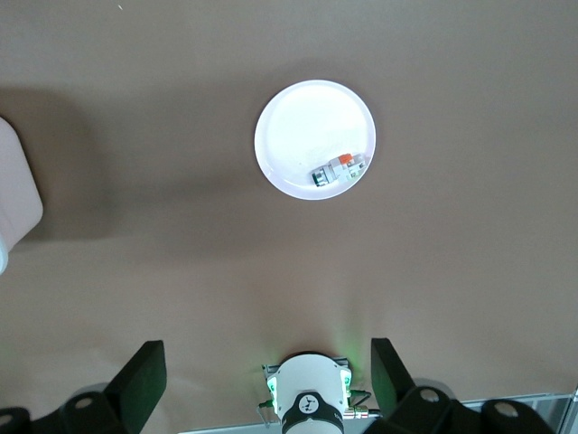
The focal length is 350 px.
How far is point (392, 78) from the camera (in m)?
0.509
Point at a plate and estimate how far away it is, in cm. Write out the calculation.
Location: (316, 121)
Opposite edges: (255, 139), (375, 139)
Apparent size = 375 − 255 = 120 px
Physical size ≈ 18.5 cm
Distance from the camera = focal length × physical size ÷ apparent size = 350 × 18.5 ÷ 120 = 54.0 cm
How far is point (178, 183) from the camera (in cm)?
57.5
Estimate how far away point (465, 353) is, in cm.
76.8
